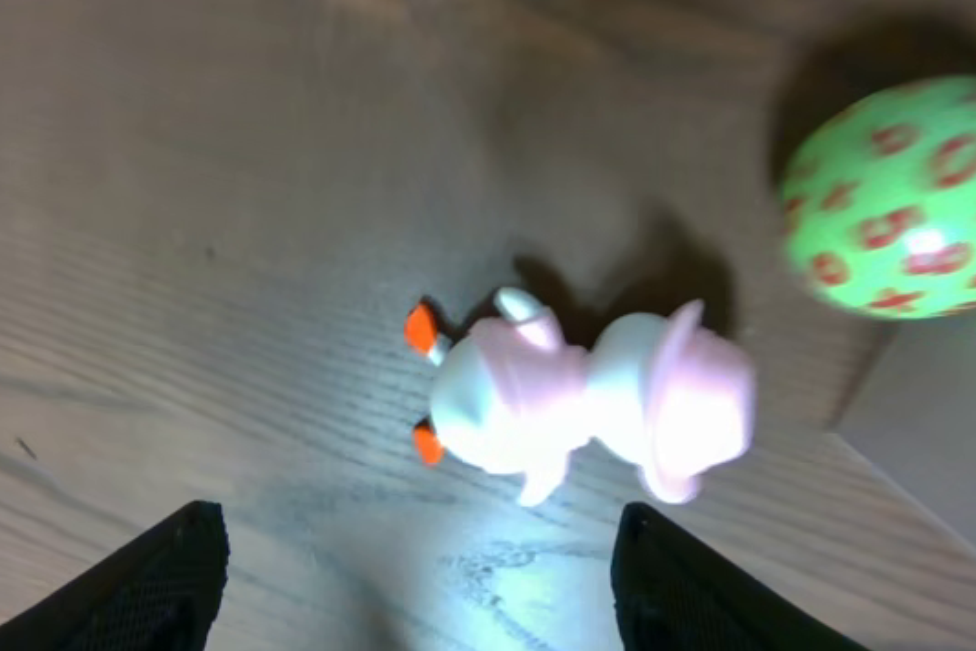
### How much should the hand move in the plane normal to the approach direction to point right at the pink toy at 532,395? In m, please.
0.041 to the right, then 0.033 down

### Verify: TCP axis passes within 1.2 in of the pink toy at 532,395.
no

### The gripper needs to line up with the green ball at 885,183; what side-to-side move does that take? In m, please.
0.123 to the right

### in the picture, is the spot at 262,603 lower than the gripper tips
yes

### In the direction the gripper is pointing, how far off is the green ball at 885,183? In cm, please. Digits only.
8.1

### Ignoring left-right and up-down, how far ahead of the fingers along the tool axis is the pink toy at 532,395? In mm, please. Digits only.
92

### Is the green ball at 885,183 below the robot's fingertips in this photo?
no

